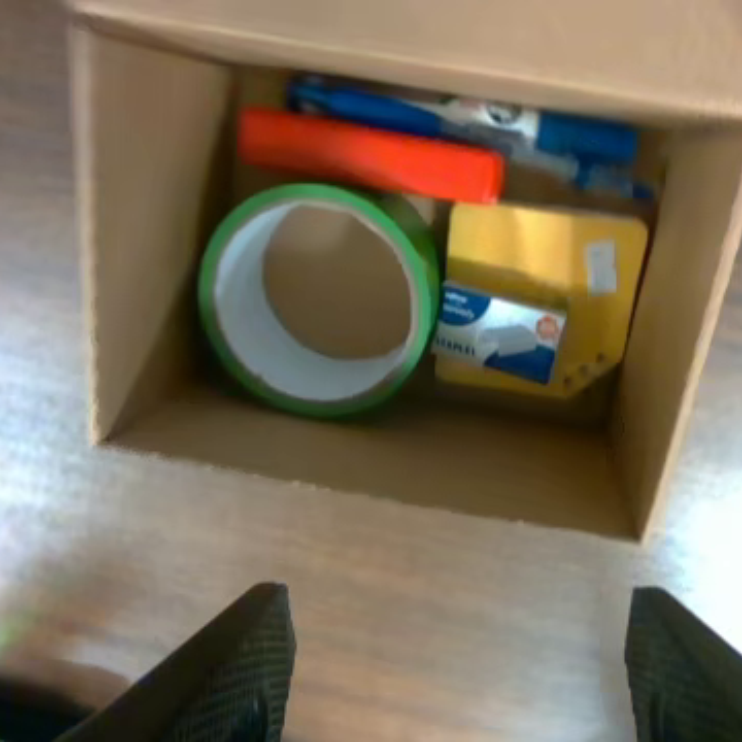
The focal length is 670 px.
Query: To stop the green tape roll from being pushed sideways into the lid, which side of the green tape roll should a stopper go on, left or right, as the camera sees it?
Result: Right
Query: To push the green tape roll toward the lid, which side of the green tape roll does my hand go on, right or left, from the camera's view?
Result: Left
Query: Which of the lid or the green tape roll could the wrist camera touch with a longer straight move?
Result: The green tape roll
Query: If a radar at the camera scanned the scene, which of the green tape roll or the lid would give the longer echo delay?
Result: The green tape roll
